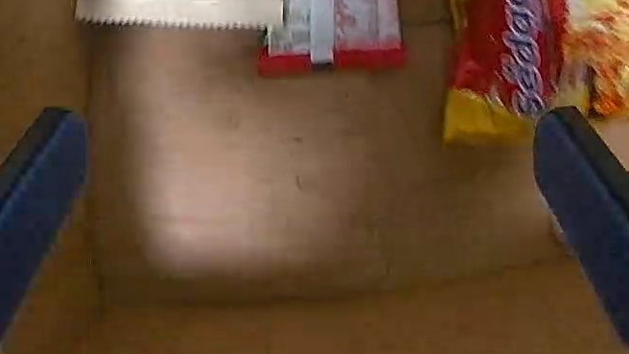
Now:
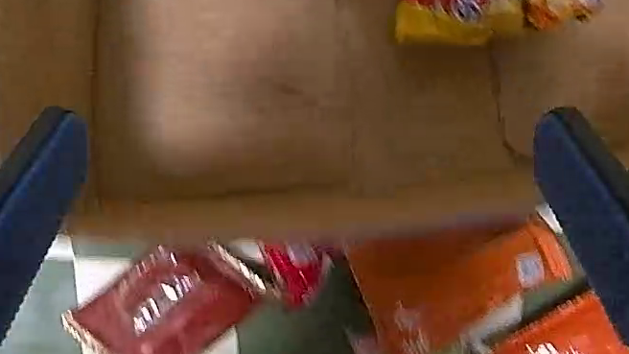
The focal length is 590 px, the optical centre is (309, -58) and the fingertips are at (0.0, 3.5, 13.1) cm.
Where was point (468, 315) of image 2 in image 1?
out of view
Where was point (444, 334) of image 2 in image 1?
out of view
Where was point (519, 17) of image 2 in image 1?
[584, 107]
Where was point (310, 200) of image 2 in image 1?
[338, 315]
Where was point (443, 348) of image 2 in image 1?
out of view
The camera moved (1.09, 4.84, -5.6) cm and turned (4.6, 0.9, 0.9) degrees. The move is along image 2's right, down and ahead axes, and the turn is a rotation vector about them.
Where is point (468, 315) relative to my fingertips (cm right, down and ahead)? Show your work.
In image 1: out of view, so can't triangulate
Depth by eye ≈ 24.3 cm
Right of the camera ≈ 7.9 cm
Down from the camera ≈ 18.5 cm
From the fingertips = (right, down, depth) - fingertips = (7.9, 18.5, 24.3) - (0.0, 3.5, 13.1) = (7.9, 15.0, 11.2) cm
Is that point where the fingertips would close? no
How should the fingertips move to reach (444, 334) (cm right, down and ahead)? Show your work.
In image 1: out of view, so can't triangulate
Depth by eye ≈ 23.8 cm
Right of the camera ≈ 6.7 cm
Down from the camera ≈ 19.3 cm
From the fingertips = (right, down, depth) - fingertips = (6.7, 19.3, 23.8) - (0.0, 3.5, 13.1) = (6.7, 15.8, 10.7) cm
Is that point where the fingertips would close? no
